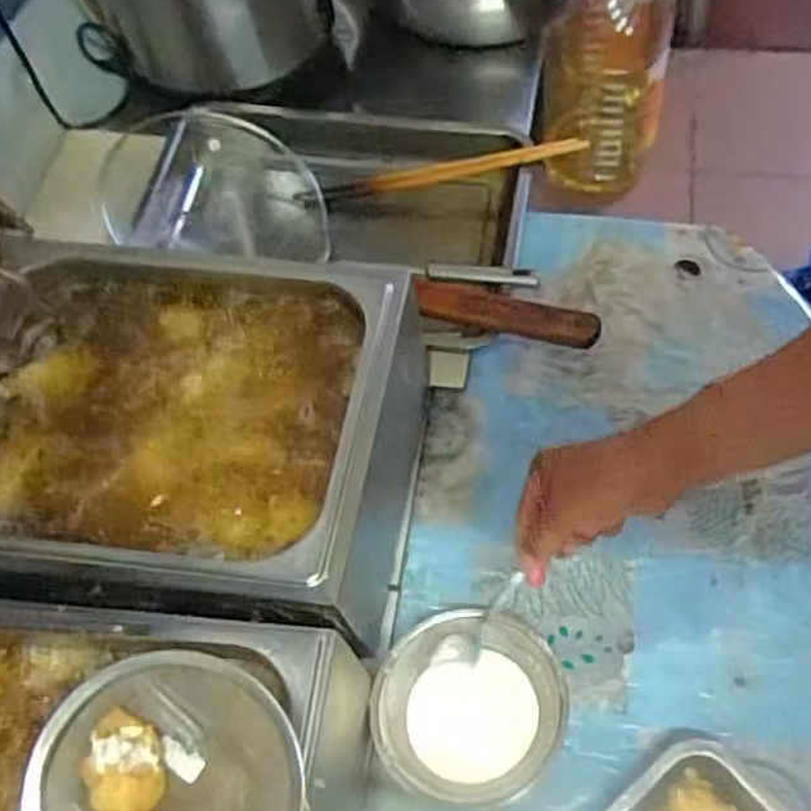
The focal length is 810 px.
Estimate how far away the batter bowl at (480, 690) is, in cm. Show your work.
Endpoints: (467, 609), (467, 805)
Actual span ≈ 15.6 cm
Apparent span = 805 - 609 = 196 px
Distance from the camera = focal length · actual span / apparent span = 810 · 15.6 / 196 = 64.5 cm
